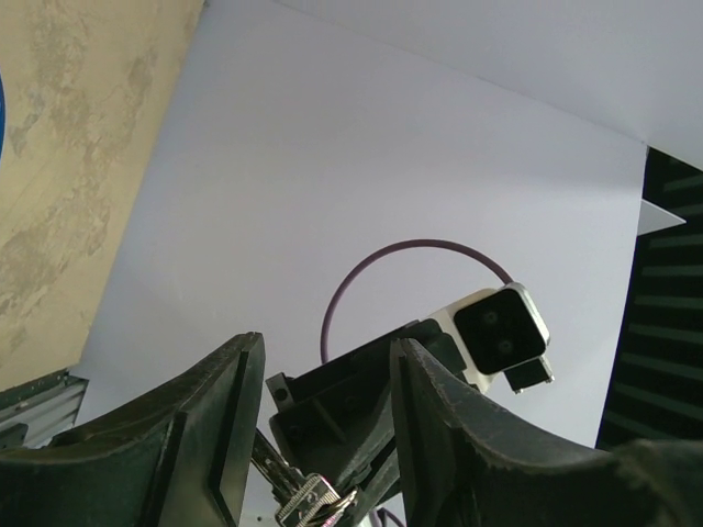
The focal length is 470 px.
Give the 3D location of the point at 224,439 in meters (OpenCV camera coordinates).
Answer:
(-0.027, 0.038, 0.100)

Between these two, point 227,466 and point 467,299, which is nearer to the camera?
point 227,466

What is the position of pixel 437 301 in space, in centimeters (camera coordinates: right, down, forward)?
(15.8, 7.0, 86.7)

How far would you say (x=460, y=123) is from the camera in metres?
0.907

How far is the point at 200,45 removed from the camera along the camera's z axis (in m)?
0.843

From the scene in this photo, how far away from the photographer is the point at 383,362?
0.237 metres

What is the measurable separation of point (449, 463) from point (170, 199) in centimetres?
81.5

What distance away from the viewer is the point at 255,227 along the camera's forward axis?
824mm

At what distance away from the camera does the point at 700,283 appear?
7.323 feet

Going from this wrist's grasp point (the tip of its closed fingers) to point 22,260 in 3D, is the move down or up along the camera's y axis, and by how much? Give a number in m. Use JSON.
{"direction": "up", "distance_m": 0.028}

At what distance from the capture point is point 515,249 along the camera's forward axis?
899 mm

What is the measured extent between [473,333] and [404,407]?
16.7 cm

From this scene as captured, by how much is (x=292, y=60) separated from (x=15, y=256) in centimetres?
59.4

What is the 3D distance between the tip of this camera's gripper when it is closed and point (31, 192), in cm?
42.8

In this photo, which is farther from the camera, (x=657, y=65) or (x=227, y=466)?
(x=657, y=65)

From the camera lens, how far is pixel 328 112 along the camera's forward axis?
0.867 meters

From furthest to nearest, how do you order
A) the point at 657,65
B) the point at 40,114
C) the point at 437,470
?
the point at 657,65
the point at 40,114
the point at 437,470

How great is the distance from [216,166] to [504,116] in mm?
556

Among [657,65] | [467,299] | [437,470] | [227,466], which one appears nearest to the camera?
[437,470]

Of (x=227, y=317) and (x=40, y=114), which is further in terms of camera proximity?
(x=227, y=317)

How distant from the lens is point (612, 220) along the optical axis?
0.936m

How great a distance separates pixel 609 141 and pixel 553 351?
1.460 feet

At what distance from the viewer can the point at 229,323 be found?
80.2 cm

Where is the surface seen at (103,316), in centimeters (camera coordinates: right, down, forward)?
(-40.7, 8.8, 76.9)

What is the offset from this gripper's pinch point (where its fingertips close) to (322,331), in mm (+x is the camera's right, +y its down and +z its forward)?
(-42, 91, 667)

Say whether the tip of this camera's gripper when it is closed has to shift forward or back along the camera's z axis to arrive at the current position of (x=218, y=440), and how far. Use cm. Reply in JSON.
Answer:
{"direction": "back", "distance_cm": 5.2}

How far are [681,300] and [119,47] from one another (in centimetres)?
263.4
